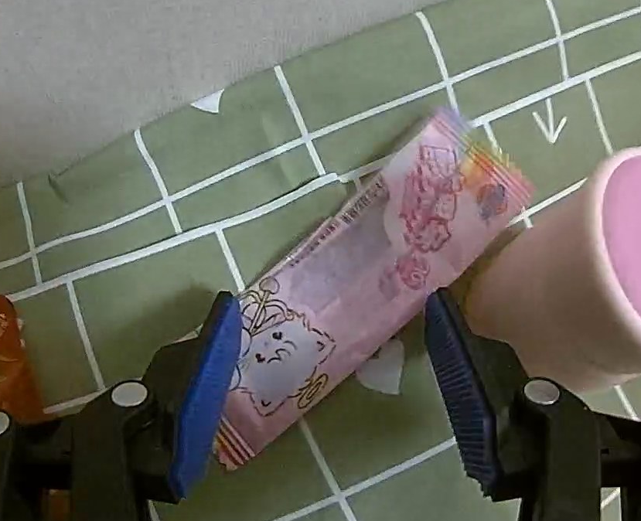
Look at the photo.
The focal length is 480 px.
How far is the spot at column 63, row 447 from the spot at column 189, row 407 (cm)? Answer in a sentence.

The 3D distance between the spot at column 63, row 447 and the spot at column 189, row 407 comes to 2.5 cm.

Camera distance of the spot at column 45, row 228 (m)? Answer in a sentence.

The spot at column 45, row 228 sits 0.121 m from the camera.

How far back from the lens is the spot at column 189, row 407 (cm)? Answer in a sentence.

Looking through the camera, the spot at column 189, row 407 is about 8.2 cm away.

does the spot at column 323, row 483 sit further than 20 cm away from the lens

No.

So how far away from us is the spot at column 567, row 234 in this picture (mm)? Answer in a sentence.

In camera coordinates, the spot at column 567, row 234 has a depth of 80 mm.

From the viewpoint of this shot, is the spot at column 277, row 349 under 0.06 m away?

No.

